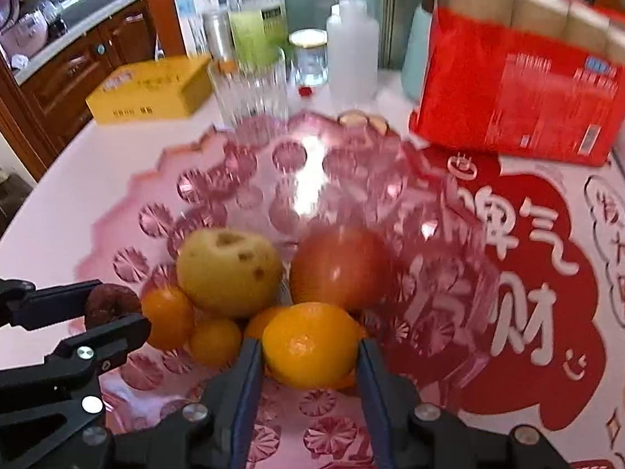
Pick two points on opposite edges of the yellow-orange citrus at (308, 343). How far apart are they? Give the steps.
Real size: about 3.1 cm
Edges: (297, 388), (320, 302)
Apparent size = sqrt((320 - 297)^2 + (388 - 302)^2) = 89 px
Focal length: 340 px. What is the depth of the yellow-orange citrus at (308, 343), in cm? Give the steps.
Distance = focal length * real size / apparent size = 340 * 3.1 / 89 = 11.8 cm
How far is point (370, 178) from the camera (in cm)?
26.1
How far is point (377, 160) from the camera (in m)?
0.25
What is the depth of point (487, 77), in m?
0.25
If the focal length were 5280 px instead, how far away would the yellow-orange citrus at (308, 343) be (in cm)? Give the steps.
Distance = focal length * real size / apparent size = 5280 * 3.1 / 89 = 183.9 cm
